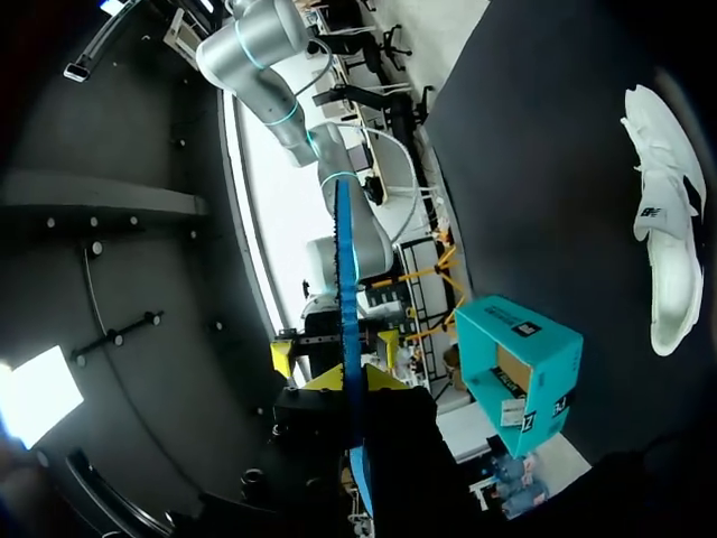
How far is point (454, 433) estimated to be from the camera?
2375 millimetres

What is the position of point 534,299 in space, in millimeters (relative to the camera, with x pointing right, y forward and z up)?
(444, 464, -62)

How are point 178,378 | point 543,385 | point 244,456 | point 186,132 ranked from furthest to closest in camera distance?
point 186,132, point 244,456, point 178,378, point 543,385

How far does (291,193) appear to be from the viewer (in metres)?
3.107

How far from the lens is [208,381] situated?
2258 millimetres

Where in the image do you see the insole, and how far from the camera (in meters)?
(350, 325), 0.090 meters

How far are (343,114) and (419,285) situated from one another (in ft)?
8.730

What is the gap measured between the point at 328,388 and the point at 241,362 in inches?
142.81

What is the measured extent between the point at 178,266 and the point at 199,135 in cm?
204.7

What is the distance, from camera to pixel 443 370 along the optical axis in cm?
343.8

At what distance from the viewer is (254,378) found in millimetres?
3179

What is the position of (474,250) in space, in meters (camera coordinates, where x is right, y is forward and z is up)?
(0.420, 0.767, 0.087)

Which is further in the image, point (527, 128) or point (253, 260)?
point (253, 260)

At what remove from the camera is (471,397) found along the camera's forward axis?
9.335 feet

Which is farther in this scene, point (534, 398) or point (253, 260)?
point (253, 260)

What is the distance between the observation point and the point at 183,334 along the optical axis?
209.8 cm

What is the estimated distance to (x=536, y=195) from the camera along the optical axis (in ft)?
1.218

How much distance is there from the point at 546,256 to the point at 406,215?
2.760 meters
